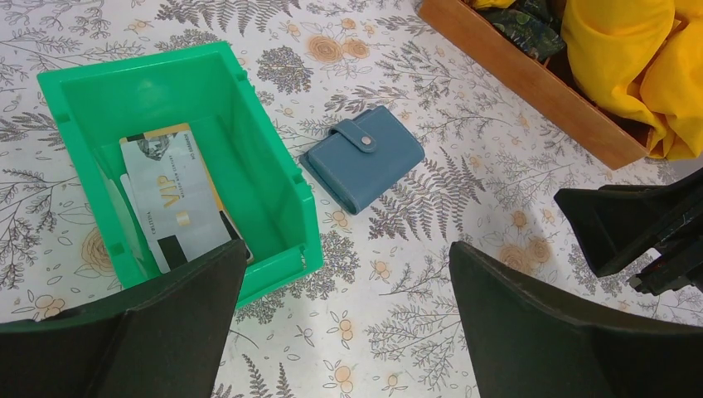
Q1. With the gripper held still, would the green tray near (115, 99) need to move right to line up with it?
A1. yep

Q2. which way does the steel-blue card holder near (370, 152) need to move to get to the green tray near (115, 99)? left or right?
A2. left

